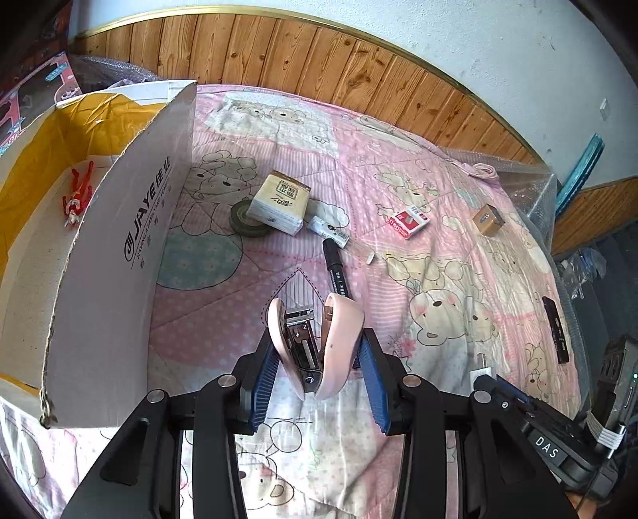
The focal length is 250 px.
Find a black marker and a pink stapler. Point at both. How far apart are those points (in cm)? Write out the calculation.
Black marker: pixel (331, 251), depth ≈ 25.3 cm
Pink stapler: pixel (319, 372), depth ≈ 10.5 cm
Difference in the image plane ≈ 6.7 cm
Depth difference = 25.3 - 10.5 = 14.8 cm
Total distance = sqrt(difference in the image plane^2 + depth difference^2) = sqrt(6.7^2 + 14.8^2) = 16.2 cm
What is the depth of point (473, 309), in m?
0.292
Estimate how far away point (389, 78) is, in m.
0.441
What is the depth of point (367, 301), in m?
0.244
